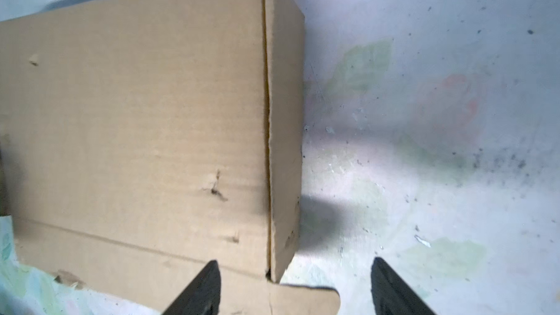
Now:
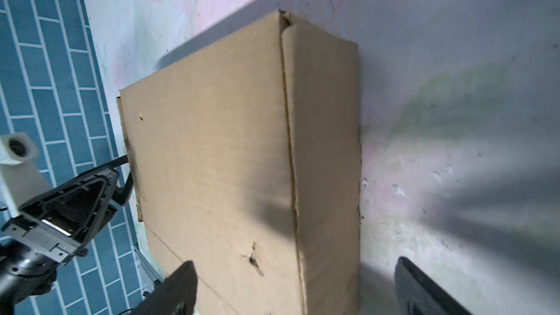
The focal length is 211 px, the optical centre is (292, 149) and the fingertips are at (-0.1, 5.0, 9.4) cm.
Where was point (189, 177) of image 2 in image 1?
[128, 124]
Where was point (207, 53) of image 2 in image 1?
out of view
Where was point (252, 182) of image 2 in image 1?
[222, 110]
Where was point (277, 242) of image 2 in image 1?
[246, 160]
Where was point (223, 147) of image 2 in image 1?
[187, 81]
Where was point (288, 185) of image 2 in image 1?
[261, 105]
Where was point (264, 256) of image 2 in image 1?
[230, 179]
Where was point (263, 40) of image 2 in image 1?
out of view
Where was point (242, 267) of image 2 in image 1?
[201, 202]
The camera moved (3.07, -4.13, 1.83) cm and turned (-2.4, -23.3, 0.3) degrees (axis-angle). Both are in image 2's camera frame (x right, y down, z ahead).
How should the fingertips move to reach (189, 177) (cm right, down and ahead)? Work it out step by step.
In image 1: (128, 124)
Lens distortion: small
Corrected for the turn = (128, 124) rotated by (2.4, 23.3, -0.3) degrees = (237, 121)
Shift in y = 121 - 177 = -56 px
Pixels from centre = 121 - 149 = -28 px
Depth = (focal length * move down - pixels from centre * move ahead) / shift = (211 * (-4.13) - (-28) * 1.83) / (-56) = (-871.43 - (-51.24)) / (-56) = -820.19 / (-56) = 14.6 cm
Right of the camera: about -7.2 cm
Down from the camera: about 1.8 cm
Offset = (right, down, depth) - fingertips = (-7.2, 1.8, 14.6) - (-0.1, 5.0, 9.4) = (-7.1, -3.2, 5.2) cm
Would the fingertips close on that exact spot? no
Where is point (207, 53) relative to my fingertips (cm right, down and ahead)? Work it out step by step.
In image 1: out of view, so can't triangulate
Depth: about 11.1 cm
Right of the camera: about -4.5 cm
Down from the camera: about -4.8 cm
Offset = (right, down, depth) - fingertips = (-4.5, -4.8, 11.1) - (-0.1, 5.0, 9.4) = (-4.4, -9.8, 1.7) cm
Would the fingertips close on that exact spot? no
